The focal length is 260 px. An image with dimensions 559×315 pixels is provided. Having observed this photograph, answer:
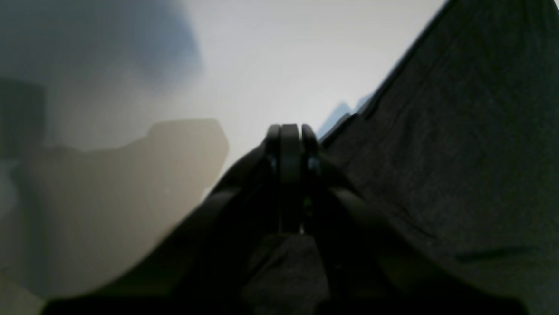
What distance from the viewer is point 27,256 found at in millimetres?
148

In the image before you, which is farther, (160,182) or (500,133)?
(500,133)

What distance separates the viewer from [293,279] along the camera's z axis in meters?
0.181

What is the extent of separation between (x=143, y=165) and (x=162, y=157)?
1.2cm

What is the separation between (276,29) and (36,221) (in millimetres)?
183

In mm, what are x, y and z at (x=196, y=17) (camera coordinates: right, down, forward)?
(-51, -87, 161)

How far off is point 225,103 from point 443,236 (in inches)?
8.28

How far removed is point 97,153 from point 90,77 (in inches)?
1.72

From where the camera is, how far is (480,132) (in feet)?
0.717

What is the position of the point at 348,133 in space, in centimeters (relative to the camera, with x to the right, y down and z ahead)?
(5.0, -1.7, 18.7)

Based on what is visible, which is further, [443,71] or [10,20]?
[443,71]

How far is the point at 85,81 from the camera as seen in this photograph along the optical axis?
0.150 m

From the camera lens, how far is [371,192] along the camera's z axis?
19.5 cm

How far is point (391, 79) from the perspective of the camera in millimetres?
193

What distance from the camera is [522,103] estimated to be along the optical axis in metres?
0.227

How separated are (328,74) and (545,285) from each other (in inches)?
12.91

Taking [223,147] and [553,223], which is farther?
[553,223]

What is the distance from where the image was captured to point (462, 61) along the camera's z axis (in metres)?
0.208

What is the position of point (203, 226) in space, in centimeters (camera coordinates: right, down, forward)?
(-1.9, 1.7, 6.5)

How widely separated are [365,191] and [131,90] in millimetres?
170

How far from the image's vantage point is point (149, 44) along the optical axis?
156mm
